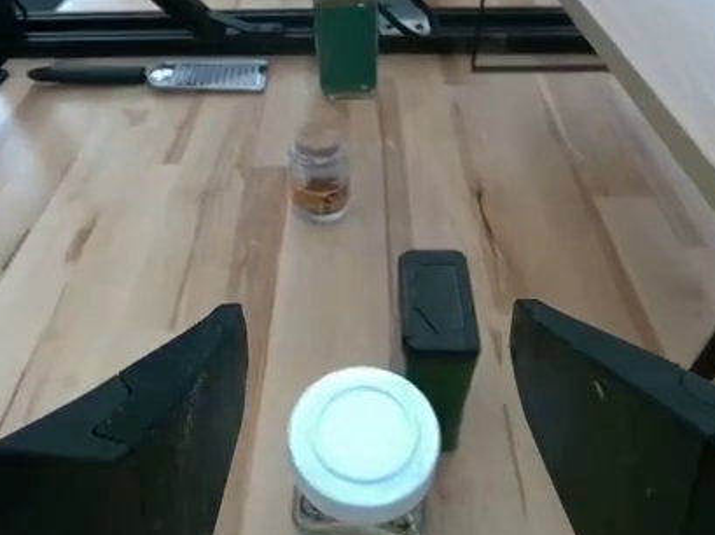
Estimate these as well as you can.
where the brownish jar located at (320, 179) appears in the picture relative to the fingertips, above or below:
above
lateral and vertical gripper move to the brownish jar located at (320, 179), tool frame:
left 0.02 m; down 0.04 m
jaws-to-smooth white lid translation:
left 0.00 m; down 0.06 m; forward 0.04 m
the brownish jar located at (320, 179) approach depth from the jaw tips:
0.27 m
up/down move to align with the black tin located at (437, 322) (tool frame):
down 0.06 m
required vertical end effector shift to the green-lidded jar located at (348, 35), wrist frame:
up 0.04 m
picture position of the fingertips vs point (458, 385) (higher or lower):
higher
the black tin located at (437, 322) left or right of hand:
right
